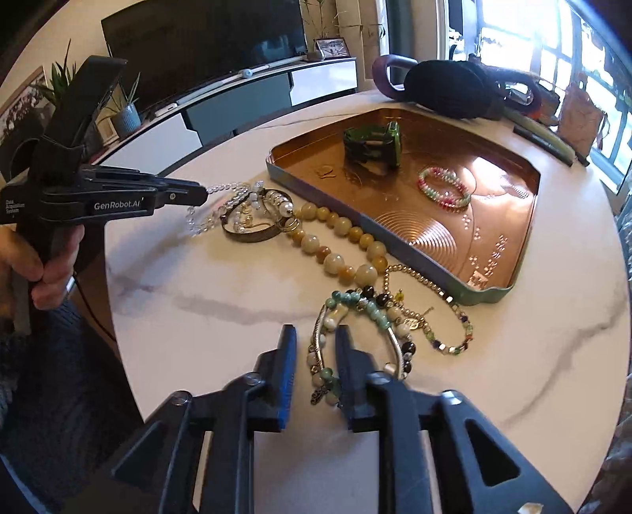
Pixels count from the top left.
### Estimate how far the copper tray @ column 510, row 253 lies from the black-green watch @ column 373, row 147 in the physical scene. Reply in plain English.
They're about 0.155 meters apart.

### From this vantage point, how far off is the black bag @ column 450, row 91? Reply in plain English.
Its depth is about 0.269 meters.

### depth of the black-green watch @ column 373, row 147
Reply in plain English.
0.207 meters, roughly.

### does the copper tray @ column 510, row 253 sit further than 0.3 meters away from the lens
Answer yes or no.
no

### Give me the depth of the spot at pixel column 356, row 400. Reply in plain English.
That's 0.068 meters.

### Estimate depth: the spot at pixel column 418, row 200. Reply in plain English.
I'd say 0.190 meters.

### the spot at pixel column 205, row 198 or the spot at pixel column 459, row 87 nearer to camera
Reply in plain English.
The spot at pixel column 205, row 198 is the nearer one.

